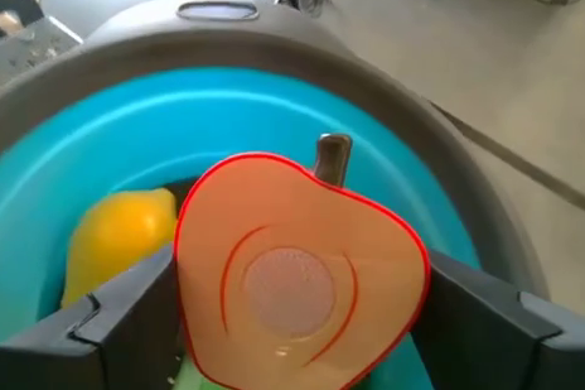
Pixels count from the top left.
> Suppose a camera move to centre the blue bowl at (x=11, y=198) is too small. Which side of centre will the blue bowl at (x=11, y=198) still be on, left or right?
Left
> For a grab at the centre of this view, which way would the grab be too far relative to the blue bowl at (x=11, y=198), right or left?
Right
